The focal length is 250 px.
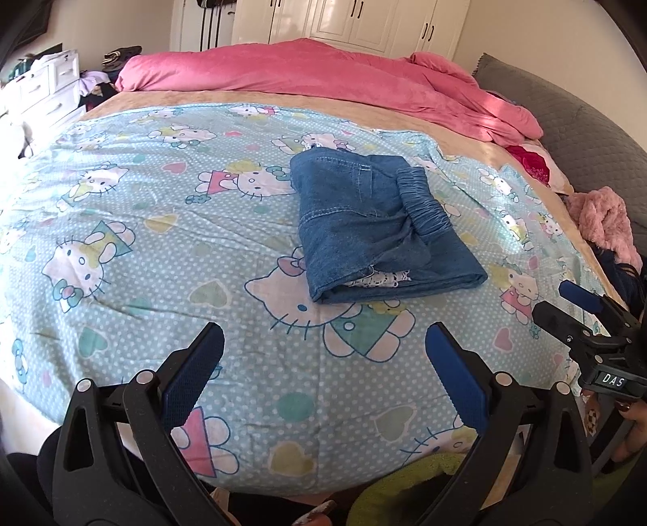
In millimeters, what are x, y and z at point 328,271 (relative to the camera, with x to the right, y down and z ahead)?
(4, 9, 168)

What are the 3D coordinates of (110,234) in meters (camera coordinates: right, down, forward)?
(-0.214, -0.025, 0.182)

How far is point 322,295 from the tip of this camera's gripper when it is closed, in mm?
54

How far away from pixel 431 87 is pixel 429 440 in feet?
4.113

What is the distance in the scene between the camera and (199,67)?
50.4 cm

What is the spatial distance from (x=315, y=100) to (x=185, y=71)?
1.374ft

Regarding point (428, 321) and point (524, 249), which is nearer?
point (428, 321)

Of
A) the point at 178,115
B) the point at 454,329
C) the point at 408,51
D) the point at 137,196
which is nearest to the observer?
the point at 454,329

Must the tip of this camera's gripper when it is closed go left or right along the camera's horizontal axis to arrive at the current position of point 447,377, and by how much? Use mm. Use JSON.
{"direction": "right", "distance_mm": 51}

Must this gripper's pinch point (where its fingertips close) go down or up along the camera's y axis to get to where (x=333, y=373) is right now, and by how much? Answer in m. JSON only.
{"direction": "down", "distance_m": 0.042}

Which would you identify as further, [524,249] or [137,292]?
[524,249]

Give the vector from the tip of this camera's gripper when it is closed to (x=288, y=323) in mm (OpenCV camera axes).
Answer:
(-24, 12, 42)

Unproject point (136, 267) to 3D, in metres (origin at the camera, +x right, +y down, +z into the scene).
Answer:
(-0.162, 0.008, 0.173)

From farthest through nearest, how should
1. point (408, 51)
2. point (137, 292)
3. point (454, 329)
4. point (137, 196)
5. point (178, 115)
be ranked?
1. point (408, 51)
2. point (178, 115)
3. point (137, 196)
4. point (454, 329)
5. point (137, 292)

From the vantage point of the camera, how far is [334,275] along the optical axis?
16.5 centimetres

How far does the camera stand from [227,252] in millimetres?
205

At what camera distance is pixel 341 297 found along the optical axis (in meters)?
0.188

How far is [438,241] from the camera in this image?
254mm

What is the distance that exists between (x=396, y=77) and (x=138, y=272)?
927 mm

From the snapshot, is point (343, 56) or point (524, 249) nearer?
point (524, 249)

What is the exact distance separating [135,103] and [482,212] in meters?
0.889

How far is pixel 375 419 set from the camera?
0.140m

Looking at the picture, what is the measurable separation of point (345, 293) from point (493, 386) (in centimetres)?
13.6

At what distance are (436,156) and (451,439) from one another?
19.12 inches

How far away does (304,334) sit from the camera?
0.558 feet

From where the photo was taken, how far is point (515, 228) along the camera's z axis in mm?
345

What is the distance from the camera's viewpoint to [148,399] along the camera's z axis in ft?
0.172
